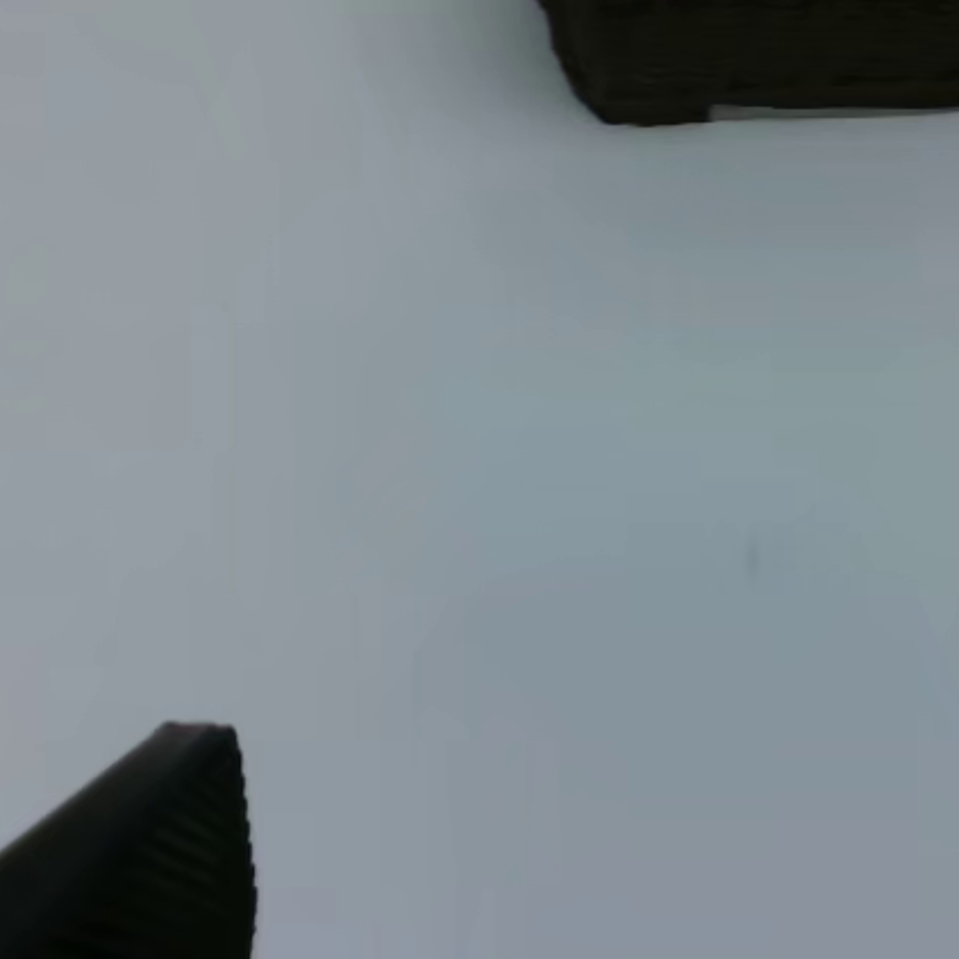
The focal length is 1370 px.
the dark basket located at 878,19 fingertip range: 16.1 inches
